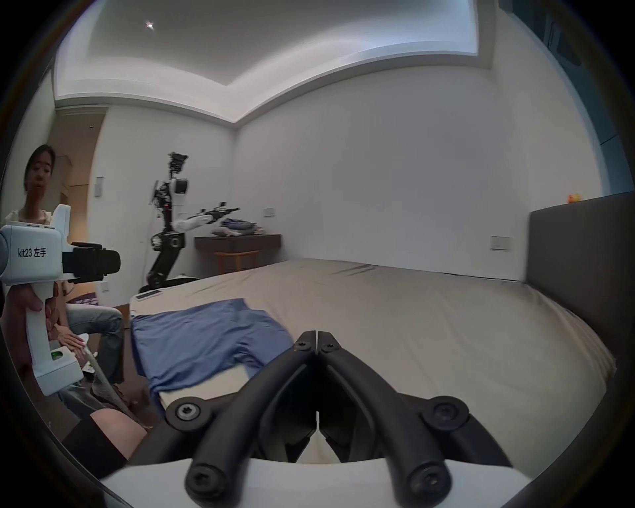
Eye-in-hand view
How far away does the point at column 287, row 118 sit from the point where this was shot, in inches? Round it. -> It's 67 in away.
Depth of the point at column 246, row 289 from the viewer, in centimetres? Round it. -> Roughly 90 cm.
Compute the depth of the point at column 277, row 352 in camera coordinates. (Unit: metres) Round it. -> Approximately 0.38 m.
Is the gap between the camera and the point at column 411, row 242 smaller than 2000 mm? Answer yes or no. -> Yes.
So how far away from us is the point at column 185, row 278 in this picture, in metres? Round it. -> Approximately 1.54 m.
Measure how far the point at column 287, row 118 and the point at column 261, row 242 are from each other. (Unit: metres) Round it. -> Roughly 1.41 m.
